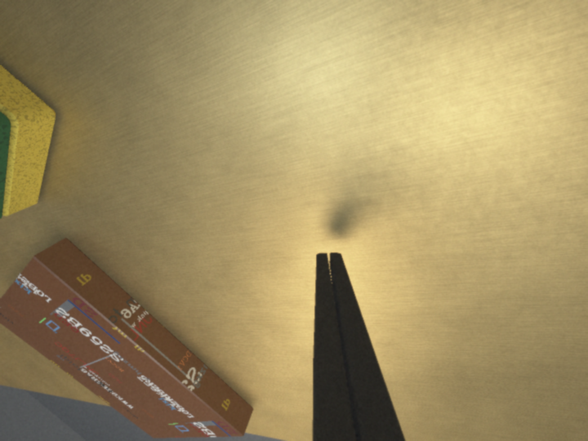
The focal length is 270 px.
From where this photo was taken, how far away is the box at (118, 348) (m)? Around 0.188 m.
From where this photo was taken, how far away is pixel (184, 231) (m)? Around 0.141 m.
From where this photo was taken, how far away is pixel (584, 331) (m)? Around 0.107 m.
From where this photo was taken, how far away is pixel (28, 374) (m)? Around 0.360 m.
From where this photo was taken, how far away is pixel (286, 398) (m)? Around 0.201 m.
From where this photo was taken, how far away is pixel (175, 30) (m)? Around 0.093 m.
